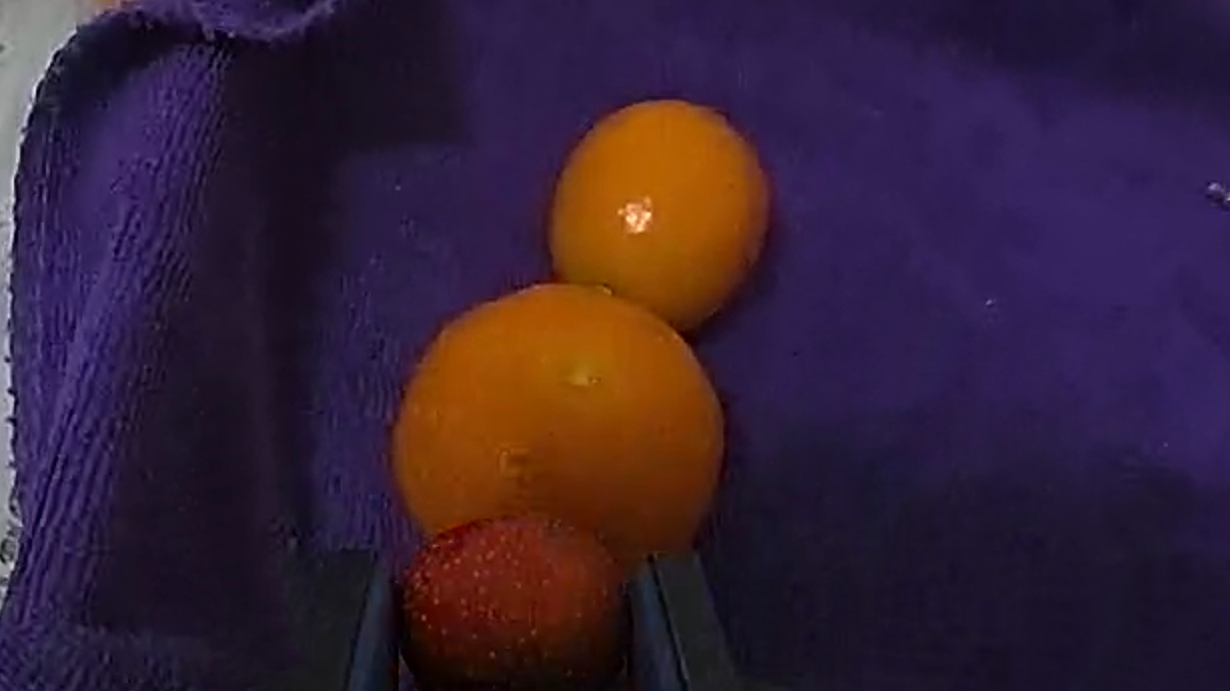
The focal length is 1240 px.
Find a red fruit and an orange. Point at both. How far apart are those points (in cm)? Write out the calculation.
Red fruit: pixel (511, 615), depth: about 10.8 cm
Orange: pixel (555, 399), depth: about 13.8 cm
Gap in the image plane: about 1.7 cm
Depth gap = 13.8 - 10.8 = 3.0 cm
Straight-line distance = sqrt(gap in the image plane^2 + depth gap^2) = sqrt(1.7^2 + 3.0^2) = 3.4 cm
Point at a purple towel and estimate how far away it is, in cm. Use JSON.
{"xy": [1124, 551], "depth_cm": 17.4}
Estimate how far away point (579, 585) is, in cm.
11.0
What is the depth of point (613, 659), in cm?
11.1
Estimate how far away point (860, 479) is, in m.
0.17
